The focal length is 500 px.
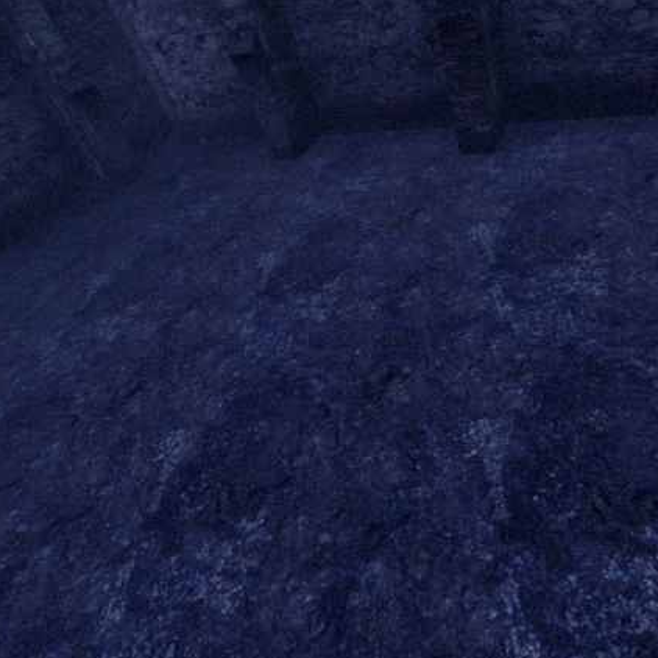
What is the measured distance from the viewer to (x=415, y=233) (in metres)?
7.22

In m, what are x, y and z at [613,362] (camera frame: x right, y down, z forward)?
(2.76, 0.32, 4.57)

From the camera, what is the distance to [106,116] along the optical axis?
11.8 metres

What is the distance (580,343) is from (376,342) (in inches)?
87.8

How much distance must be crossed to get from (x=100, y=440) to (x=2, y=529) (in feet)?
3.83

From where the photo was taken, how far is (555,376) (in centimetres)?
469

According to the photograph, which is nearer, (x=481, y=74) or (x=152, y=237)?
(x=481, y=74)

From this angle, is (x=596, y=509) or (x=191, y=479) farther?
(x=191, y=479)

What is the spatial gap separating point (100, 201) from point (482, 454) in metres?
11.2

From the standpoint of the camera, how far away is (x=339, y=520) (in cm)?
445

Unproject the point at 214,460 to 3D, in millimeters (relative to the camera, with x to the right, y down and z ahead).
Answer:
(-1139, 1327, 5402)

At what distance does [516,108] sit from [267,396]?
6.92 metres

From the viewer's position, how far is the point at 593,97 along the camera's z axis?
780 centimetres

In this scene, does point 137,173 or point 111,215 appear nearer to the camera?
point 111,215

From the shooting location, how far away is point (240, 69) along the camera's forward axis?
9.67 metres

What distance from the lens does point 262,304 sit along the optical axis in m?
7.14

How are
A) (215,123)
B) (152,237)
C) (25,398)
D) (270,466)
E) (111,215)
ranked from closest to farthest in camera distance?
(270,466) → (25,398) → (152,237) → (111,215) → (215,123)

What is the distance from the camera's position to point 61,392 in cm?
716

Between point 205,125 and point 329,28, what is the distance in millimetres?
4824

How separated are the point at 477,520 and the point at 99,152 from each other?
11964 mm

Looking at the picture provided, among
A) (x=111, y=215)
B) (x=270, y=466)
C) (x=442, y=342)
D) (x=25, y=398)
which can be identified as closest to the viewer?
(x=270, y=466)

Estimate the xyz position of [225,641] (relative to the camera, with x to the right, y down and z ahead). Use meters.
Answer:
(-0.75, 2.35, 4.09)

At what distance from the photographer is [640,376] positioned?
437 centimetres
